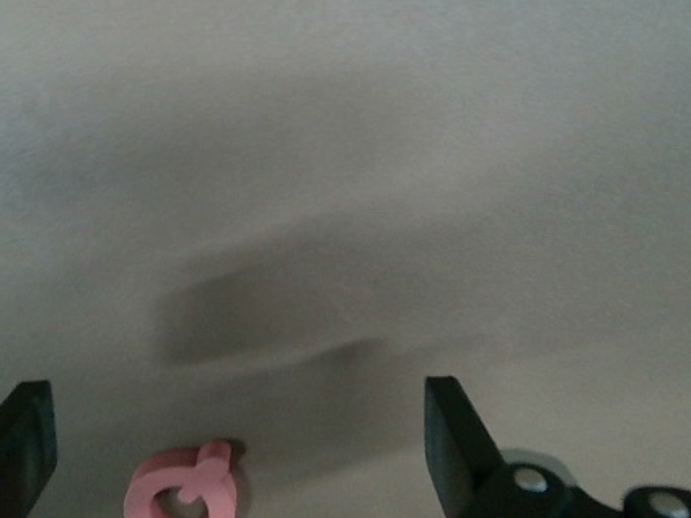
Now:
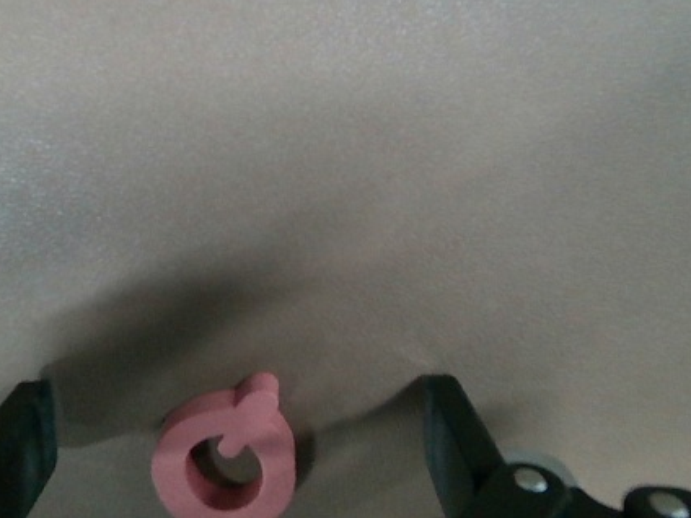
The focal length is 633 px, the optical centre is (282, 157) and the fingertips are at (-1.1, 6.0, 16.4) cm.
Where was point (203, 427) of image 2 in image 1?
[167, 479]
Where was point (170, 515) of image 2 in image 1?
out of view
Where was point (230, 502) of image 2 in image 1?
out of view
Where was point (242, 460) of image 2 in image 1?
[195, 505]
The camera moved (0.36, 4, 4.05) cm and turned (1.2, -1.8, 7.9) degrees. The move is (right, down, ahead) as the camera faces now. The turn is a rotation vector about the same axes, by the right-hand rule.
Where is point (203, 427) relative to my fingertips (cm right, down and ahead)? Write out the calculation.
In image 1: (167, 479)
Lens distortion: small
With the camera's turn undone = (167, 479) rotated by (-1.2, 1.8, -7.9) degrees = (233, 506)
Parallax in y = 506 - 427 = 79 px
Pixels from centre = 506 - 157 = 349 px
Depth = (focal length × move down - pixels from centre × move ahead) / parallax = (633 × 4 - 349 × 4.05) / 79 = (2532 - 1413.45) / 79 = 1118.55 / 79 = 14.2 cm
Right of the camera = (x - centre x) × depth / focal length = (203 - 282) × 14.2 / 633 = -1.8 cm
Down from the camera = (y - centre y) × depth / focal length = (427 - 157) × 14.2 / 633 = 6.1 cm
Offset = (right, down, depth) - fingertips = (-1.8, 6.1, 14.2) - (-1.1, 6.0, 16.4) = (-0.7, 0.1, -2.2) cm
If I closed now, would that point be between the fingertips? yes
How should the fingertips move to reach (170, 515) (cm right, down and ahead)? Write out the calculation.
In image 1: out of view, so can't triangulate
Depth ≈ 15.2 cm
Right of the camera = (x - centre x) × depth / focal length = (170 - 282) × 15.2 / 633 = -2.7 cm
Down from the camera = (y - centre y) × depth / focal length = (515 - 157) × 15.2 / 633 = 8.6 cm
Offset = (right, down, depth) - fingertips = (-2.7, 8.6, 15.2) - (-1.1, 6.0, 16.4) = (-1.6, 2.6, -1.2) cm
If I closed now, would that point be between the fingertips? no
